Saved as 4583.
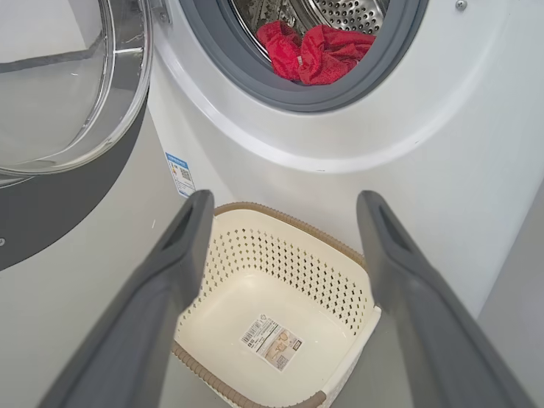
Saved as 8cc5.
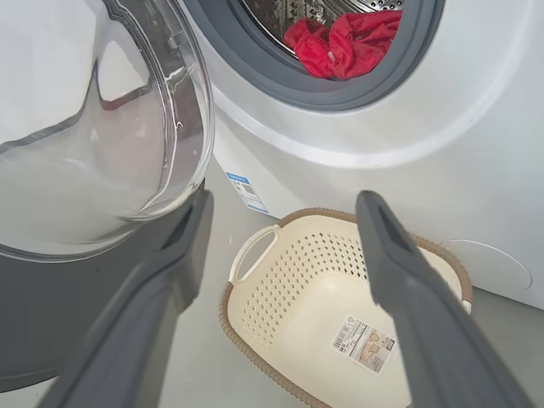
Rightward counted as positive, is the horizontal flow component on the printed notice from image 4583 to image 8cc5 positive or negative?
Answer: positive
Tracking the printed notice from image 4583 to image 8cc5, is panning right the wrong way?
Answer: no
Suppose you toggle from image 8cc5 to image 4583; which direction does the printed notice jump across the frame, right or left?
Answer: left
